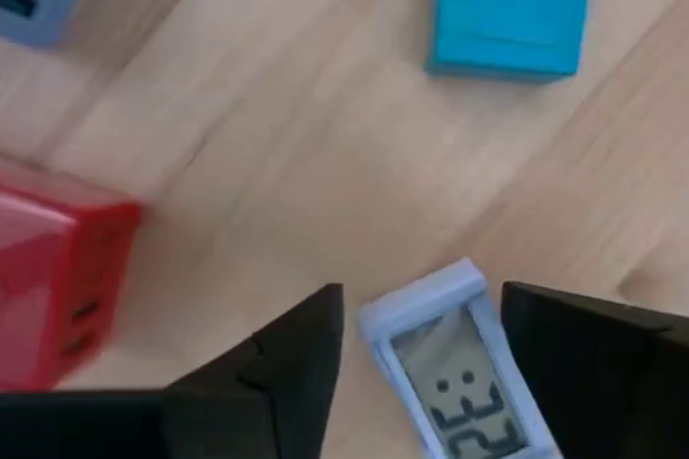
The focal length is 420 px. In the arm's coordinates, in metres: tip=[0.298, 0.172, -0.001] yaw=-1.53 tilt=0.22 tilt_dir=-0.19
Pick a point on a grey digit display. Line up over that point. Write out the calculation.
Grey digit display: at (447, 375)
Where the gripper would land: (428, 301)
Error right in the picture ≈ 0.005 m
Error up in the picture ≈ -0.021 m
Picture right, in the arm's axes = (cos(yaw), sin(yaw)) = (cos(-1.53), sin(-1.53)) = (0.041, -0.999)
Picture up, in the arm's axes = (-sin(yaw), cos(yaw)) = (0.999, 0.041)
Move = error right * picture right + error up * picture up = 0.005 * (0.041, -0.999) + (-0.021) * (0.999, 0.041) = (-0.021, -0.006) m
Target = tip + move = (0.298, 0.172) + (-0.021, -0.006) = (0.277, 0.166) m
Distance to move = sqrt((-0.021)^2 + (-0.006)^2) = 0.022 m
Lined up already (within 0.02 m)? 0.022 >= 0.02, so no
